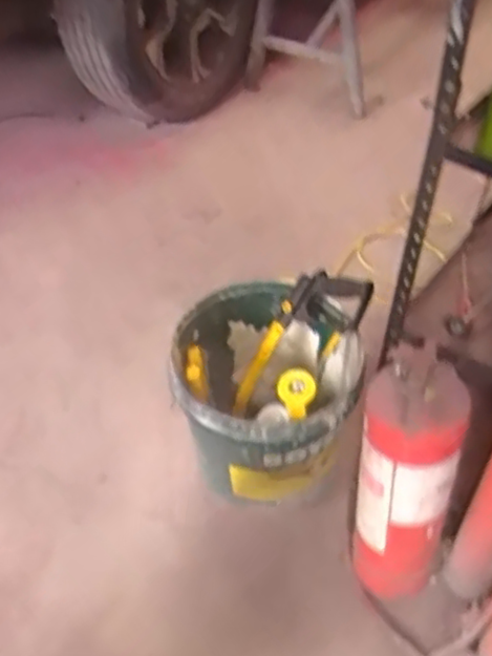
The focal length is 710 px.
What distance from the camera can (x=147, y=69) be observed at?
6.851 feet

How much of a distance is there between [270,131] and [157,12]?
0.450 metres

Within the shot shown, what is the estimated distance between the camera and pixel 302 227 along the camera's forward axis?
1.951 metres

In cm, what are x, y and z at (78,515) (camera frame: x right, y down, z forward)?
(-30.3, 34.2, 127.5)

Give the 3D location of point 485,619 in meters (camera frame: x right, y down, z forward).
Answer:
(0.343, 0.419, 0.978)

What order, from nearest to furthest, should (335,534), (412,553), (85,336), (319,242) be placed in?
(412,553) < (335,534) < (85,336) < (319,242)

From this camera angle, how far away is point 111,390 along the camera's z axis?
146.2cm

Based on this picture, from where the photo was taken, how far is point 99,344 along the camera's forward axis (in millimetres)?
1555

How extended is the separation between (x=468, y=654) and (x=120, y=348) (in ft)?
3.030

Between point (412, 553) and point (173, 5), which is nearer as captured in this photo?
point (412, 553)

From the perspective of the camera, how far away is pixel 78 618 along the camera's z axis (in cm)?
116.1

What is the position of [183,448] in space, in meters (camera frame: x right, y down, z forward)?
(-0.120, 0.234, 1.353)

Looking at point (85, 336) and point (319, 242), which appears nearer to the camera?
point (85, 336)

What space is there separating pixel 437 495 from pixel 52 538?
695mm

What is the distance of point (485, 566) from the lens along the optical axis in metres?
1.055

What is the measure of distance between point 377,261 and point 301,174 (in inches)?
17.31

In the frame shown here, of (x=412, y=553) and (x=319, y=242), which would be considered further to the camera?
(x=319, y=242)

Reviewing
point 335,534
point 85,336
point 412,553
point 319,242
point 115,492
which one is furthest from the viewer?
point 319,242

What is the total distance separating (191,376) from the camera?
3.742ft

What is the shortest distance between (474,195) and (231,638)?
133.4 cm

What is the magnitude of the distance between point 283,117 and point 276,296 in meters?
1.192

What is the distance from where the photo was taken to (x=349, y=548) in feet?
3.770

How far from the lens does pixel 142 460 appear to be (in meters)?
1.346
